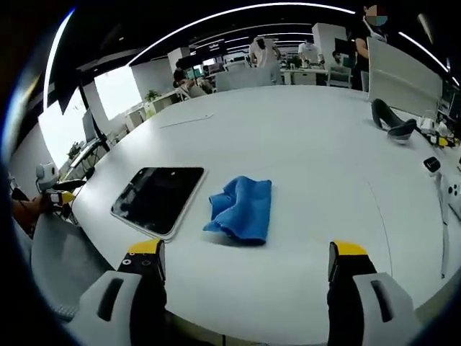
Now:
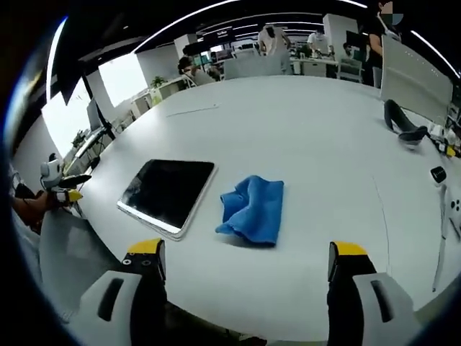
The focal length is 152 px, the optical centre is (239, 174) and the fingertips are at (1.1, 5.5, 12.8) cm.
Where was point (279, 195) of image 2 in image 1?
[267, 194]
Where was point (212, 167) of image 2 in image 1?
[201, 172]
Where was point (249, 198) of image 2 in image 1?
[236, 197]
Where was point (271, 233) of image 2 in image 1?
[260, 230]
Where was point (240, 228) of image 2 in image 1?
[227, 224]
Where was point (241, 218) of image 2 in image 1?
[228, 215]
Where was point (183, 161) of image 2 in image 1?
[173, 168]
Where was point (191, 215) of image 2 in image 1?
[180, 218]
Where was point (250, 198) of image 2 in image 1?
[237, 197]
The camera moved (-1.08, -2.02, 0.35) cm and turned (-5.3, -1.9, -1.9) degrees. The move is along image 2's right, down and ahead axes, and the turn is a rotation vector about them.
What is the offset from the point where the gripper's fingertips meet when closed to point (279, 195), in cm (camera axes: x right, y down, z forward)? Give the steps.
Match in image 1: (267, 194)
Lens distortion: small
Corrected for the turn = (267, 194) rotated by (5.3, 1.9, 1.9) degrees = (272, 181)
Shift in y = 181 - 195 = -14 px
Pixels from centre = 181 - 174 = 7 px
Depth = (focal length * move down - pixels from centre * move ahead) / shift = (152 * (-2.02) - 7 * 0.35) / (-14) = (-307.04 - 2.45) / (-14) = -309.49 / (-14) = 22.1 cm
Right of the camera: about 6.0 cm
Down from the camera: about 3.1 cm
From the fingertips = (right, down, depth) - fingertips = (6.0, 3.1, 22.1) - (1.1, 5.5, 12.8) = (4.9, -2.4, 9.3) cm
Between the fingers? no
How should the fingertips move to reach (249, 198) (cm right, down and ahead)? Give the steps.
Match in image 1: (236, 197)
Lens distortion: small
Corrected for the turn = (236, 197) rotated by (5.3, 1.9, 1.9) degrees = (241, 183)
Shift in y = 183 - 198 = -15 px
Pixels from centre = 183 - 174 = 9 px
Depth = (focal length * move down - pixels from centre * move ahead) / shift = (152 * (-2.02) - 9 * 0.35) / (-15) = (-307.04 - 3.15) / (-15) = -310.19 / (-15) = 20.7 cm
Right of the camera = (x - centre x) * depth / focal length = (249 - 239) * 20.7 / 152 = 1.4 cm
Down from the camera = (y - centre y) * depth / focal length = (198 - 174) * 20.7 / 152 = 3.3 cm
From the fingertips = (right, down, depth) - fingertips = (1.4, 3.3, 20.7) - (1.1, 5.5, 12.8) = (0.3, -2.2, 7.9) cm
Between the fingers? no
